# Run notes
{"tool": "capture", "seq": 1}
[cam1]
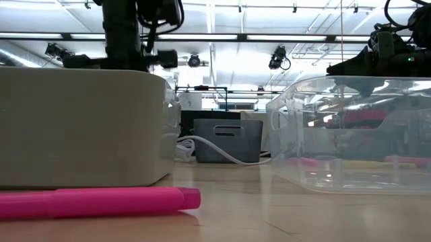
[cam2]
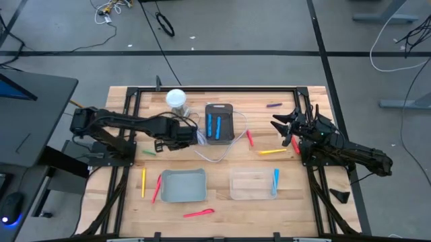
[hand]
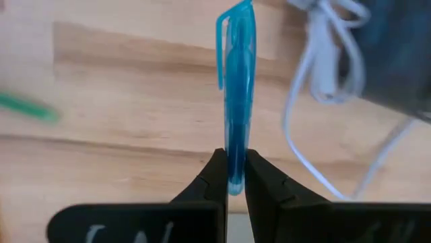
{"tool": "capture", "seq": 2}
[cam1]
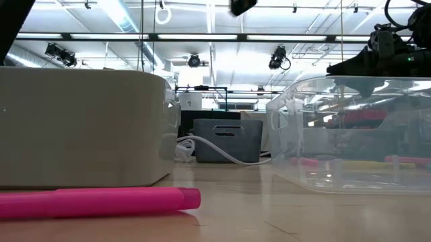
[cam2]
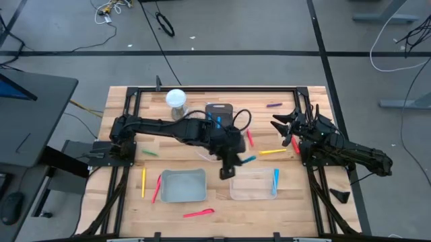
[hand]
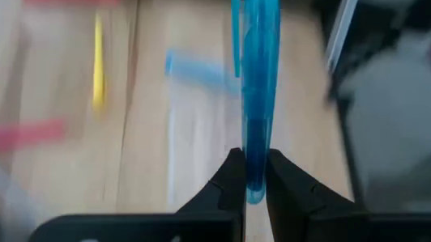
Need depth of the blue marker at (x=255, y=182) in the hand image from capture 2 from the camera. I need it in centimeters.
Depth: 10.1 centimetres.
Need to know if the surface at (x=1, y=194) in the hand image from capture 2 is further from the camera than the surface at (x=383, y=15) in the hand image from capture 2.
No
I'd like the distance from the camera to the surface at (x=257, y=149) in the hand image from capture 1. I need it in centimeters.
It's roughly 21.6 centimetres from the lens.
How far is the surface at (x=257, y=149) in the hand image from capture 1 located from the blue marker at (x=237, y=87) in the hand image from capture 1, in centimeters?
I get 13.5 centimetres.
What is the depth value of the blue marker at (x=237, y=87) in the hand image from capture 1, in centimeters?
It's 9.1 centimetres away.
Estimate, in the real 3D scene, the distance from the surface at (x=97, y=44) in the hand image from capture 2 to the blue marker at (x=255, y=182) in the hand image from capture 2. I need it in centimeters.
The distance is about 35.2 centimetres.
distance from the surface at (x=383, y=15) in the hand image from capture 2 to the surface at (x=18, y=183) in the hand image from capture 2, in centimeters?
approx 69.1 centimetres
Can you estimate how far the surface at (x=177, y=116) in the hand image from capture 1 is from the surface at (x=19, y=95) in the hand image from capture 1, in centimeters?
Roughly 12.4 centimetres in a straight line.
